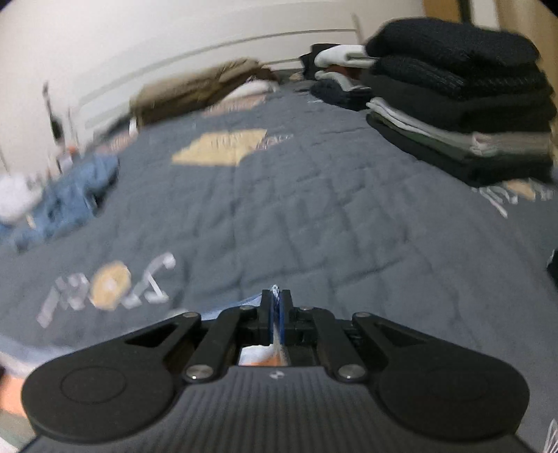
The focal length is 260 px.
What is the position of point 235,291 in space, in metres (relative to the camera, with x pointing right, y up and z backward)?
(-0.034, -0.047, -0.210)

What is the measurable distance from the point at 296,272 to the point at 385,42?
1.320 feet

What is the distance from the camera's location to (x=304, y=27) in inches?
41.56

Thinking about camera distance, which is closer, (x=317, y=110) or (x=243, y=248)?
(x=243, y=248)

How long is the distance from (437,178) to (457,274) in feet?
0.518

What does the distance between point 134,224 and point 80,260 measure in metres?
0.098

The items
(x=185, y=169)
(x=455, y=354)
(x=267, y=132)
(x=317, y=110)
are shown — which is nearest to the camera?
(x=455, y=354)

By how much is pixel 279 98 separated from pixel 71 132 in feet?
4.777

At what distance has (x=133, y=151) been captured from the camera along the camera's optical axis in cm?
68.6

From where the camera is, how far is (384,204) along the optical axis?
0.850 ft

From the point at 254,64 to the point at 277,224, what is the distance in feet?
3.655

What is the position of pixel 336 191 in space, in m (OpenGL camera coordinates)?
(0.070, 0.051, -0.298)

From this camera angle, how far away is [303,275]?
0.681 ft

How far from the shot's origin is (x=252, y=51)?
3.649 ft

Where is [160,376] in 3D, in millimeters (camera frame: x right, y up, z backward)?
(-26, -31, -47)

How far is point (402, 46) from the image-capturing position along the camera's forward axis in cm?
27.5

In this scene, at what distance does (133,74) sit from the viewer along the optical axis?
42.56 inches

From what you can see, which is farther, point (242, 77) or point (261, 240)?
point (242, 77)

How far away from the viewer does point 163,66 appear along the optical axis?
3.574 feet

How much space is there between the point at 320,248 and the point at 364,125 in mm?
386

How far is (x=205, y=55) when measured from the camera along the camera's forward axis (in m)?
1.096

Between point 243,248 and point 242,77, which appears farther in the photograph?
point 242,77

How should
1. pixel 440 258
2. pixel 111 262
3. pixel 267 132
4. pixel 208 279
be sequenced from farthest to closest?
pixel 267 132 → pixel 111 262 → pixel 208 279 → pixel 440 258
